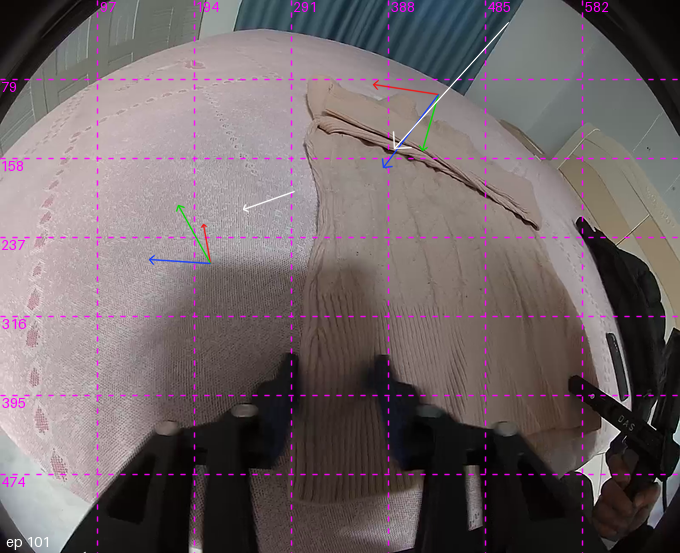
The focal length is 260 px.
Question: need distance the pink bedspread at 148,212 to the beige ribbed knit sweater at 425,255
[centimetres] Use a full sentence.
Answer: The pink bedspread at 148,212 and the beige ribbed knit sweater at 425,255 sit about 19.9 centimeters from each other.

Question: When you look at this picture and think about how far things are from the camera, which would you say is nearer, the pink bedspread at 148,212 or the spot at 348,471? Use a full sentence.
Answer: The pink bedspread at 148,212 and the spot at 348,471 differ in depth, and the closer of them is the spot at 348,471.

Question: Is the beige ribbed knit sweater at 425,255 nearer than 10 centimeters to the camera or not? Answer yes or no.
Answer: no

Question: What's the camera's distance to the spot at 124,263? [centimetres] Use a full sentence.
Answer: The camera is separated from the spot at 124,263 by 11.7 centimeters.

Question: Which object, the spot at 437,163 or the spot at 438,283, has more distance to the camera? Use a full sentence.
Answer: Comparing how far the spot at 437,163 and the spot at 438,283 are from the camera, the farther is the spot at 437,163.

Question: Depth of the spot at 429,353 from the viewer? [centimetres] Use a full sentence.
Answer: From the viewpoint of this photo, the spot at 429,353 is 14.4 centimeters away.

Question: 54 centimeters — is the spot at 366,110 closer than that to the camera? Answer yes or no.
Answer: yes

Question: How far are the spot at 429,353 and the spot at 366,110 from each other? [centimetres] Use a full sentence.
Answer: The distance from the spot at 429,353 to the spot at 366,110 is 28.6 centimeters.

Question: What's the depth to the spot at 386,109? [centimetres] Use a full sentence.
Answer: The camera sees the spot at 386,109 at a depth of 28.7 centimeters.

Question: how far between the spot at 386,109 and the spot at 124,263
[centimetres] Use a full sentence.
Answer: From the spot at 386,109 to the spot at 124,263 it is 34.8 centimeters.

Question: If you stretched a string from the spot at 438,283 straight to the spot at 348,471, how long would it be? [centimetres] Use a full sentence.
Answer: The actual distance between the spot at 438,283 and the spot at 348,471 is close to 13.3 centimeters.

